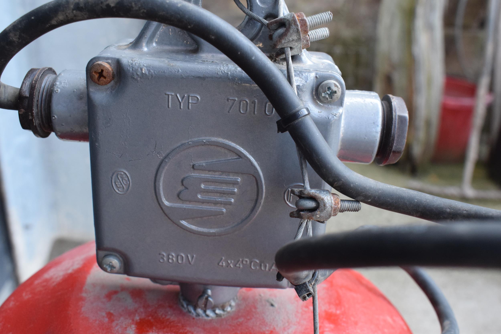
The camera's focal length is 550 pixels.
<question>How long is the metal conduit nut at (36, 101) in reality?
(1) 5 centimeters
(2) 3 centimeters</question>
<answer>(2)</answer>
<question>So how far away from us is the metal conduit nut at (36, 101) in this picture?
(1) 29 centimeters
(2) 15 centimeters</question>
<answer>(1)</answer>
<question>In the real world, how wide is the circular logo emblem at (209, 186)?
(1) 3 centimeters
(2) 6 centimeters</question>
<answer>(2)</answer>
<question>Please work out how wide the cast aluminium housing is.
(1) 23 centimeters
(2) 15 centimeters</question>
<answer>(2)</answer>
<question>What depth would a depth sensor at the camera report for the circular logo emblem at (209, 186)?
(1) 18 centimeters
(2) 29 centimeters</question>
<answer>(2)</answer>
